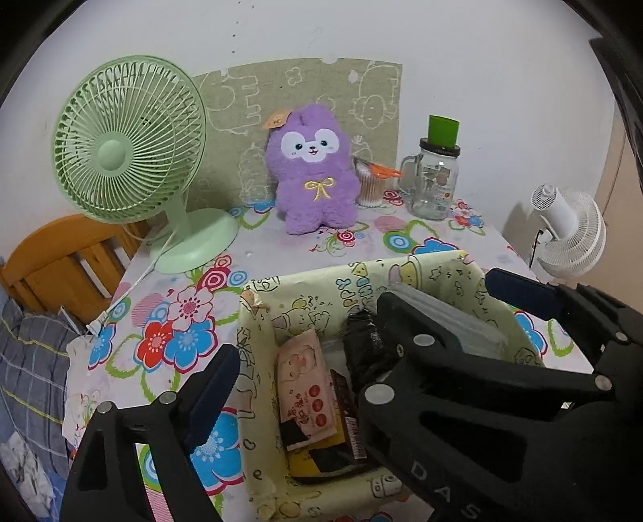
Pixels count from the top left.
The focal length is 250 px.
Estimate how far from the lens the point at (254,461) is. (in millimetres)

Approximately 93 mm

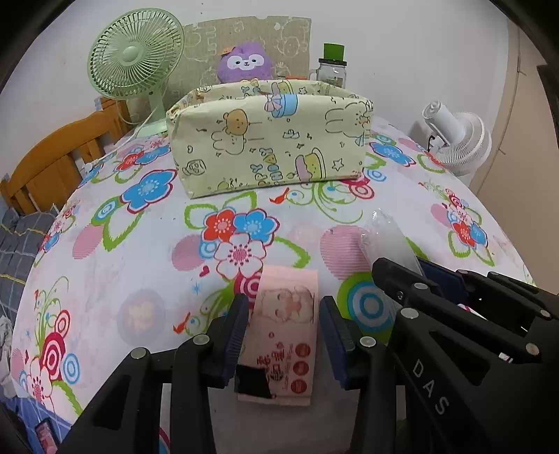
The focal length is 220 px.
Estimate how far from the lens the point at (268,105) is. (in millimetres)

Approximately 149 mm

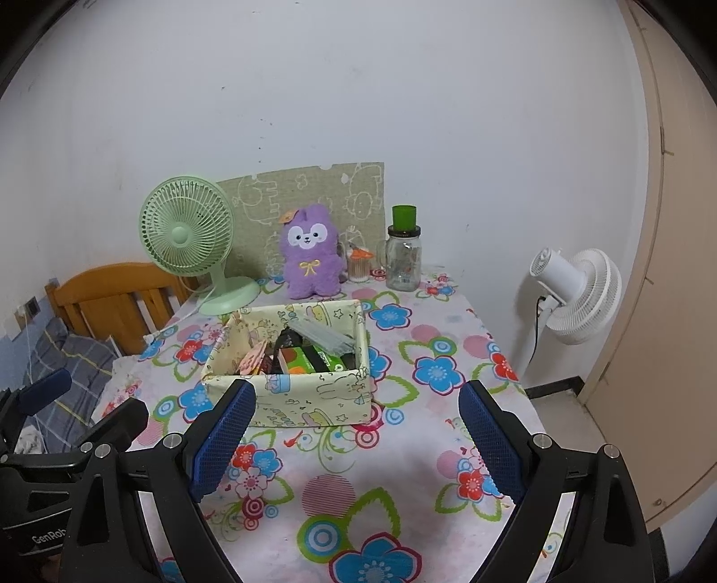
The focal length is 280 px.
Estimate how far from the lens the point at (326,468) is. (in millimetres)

Approximately 277 mm

